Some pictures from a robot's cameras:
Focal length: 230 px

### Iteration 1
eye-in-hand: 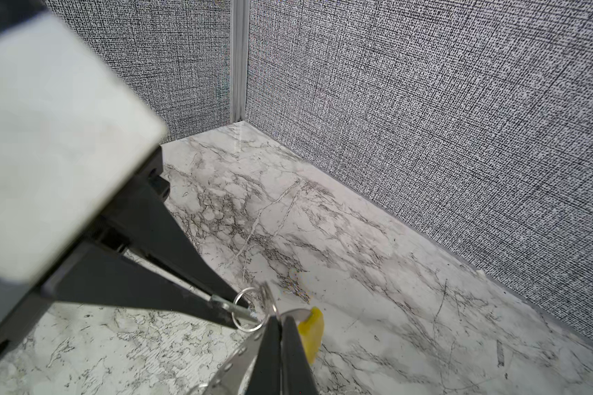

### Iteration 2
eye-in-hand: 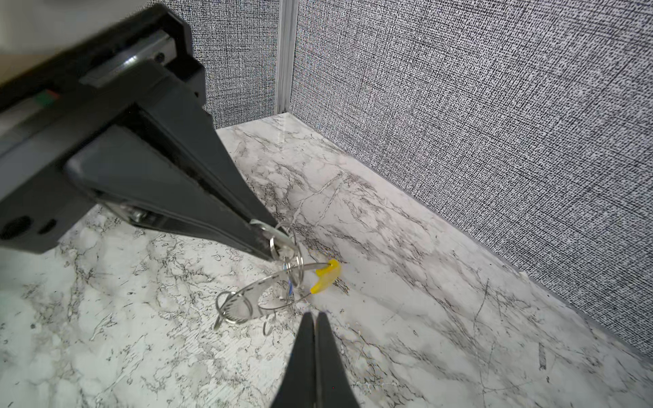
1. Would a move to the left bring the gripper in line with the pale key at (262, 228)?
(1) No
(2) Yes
2

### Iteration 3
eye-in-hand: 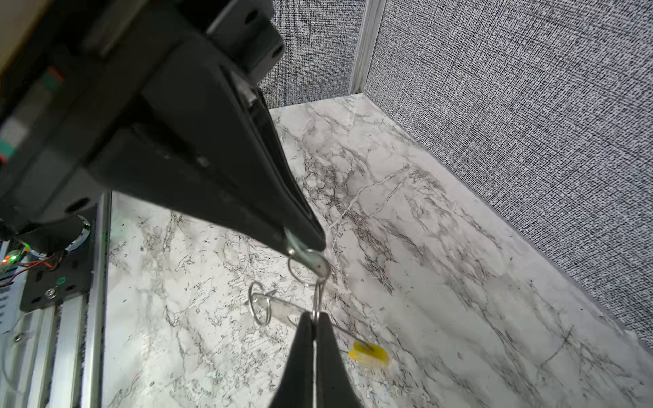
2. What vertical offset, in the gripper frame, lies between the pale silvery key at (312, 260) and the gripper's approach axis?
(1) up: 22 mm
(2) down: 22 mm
1
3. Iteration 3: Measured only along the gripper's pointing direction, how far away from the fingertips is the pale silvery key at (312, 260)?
12 mm
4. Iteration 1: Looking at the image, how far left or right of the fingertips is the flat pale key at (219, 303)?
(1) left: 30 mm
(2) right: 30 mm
1
